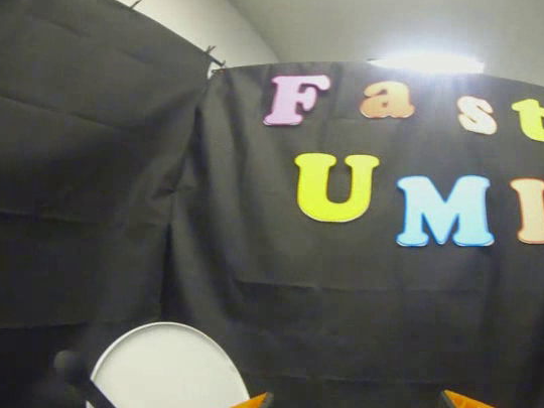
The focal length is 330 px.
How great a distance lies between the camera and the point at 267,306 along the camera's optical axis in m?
1.155

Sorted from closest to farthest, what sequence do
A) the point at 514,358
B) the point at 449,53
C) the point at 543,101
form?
the point at 514,358
the point at 543,101
the point at 449,53

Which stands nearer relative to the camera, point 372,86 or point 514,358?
point 514,358

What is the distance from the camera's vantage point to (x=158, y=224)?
1.298 meters

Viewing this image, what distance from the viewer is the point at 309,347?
3.464ft

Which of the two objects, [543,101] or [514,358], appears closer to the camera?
[514,358]

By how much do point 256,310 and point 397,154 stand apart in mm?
899

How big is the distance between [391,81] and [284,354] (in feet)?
4.796

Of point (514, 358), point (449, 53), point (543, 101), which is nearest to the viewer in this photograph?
point (514, 358)

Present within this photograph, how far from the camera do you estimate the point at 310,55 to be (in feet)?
10.736

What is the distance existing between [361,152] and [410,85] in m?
0.516

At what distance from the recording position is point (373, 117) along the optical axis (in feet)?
4.538

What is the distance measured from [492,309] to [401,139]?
0.871 meters

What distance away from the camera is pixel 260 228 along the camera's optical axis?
1274 millimetres

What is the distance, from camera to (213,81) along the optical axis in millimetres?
1660

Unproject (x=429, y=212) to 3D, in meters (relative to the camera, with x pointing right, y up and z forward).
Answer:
(0.583, -0.021, 1.136)

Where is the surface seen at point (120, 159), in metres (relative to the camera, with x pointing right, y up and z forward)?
(-0.589, 0.213, 1.170)

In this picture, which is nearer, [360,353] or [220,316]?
[360,353]

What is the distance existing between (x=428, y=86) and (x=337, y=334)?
1348 millimetres

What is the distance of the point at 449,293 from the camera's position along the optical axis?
0.987 metres

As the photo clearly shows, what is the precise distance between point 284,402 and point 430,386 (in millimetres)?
540

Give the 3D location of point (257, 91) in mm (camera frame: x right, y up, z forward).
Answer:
(-104, 646, 1579)

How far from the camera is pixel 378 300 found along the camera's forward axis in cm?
105.6
